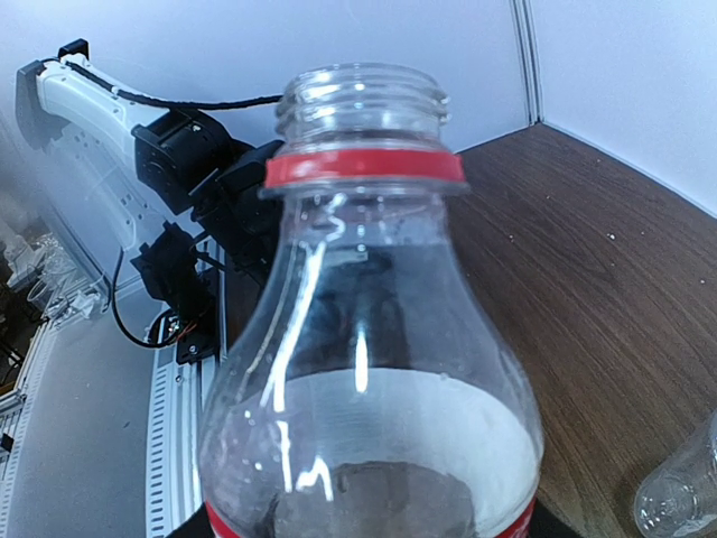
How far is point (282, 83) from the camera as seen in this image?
0.584 meters

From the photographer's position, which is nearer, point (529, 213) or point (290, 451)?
point (290, 451)

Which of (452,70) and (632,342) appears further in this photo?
(452,70)

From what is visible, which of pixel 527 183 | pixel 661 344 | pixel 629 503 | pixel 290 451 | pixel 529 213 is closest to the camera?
pixel 290 451

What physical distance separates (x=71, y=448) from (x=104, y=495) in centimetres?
13.2

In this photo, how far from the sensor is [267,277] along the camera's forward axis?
1.136 ft

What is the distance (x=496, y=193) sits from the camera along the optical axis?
56.8 cm

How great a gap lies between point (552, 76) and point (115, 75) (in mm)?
816

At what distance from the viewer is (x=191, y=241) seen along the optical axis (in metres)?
0.483

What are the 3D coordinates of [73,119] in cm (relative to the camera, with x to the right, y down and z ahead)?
(-28.5, -14.4, 27.7)

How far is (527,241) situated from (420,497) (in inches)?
18.71

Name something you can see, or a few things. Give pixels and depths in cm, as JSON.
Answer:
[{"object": "bottle", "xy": [370, 370], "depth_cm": 5.4}]

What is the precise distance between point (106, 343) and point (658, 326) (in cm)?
81.1

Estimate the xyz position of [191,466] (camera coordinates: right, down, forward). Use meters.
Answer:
(-0.191, 0.221, 0.351)

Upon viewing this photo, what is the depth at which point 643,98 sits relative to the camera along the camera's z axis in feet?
1.496

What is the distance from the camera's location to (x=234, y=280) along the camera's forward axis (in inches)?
23.40

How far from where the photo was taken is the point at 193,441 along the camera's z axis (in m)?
0.377

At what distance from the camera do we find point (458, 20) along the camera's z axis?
1.993ft
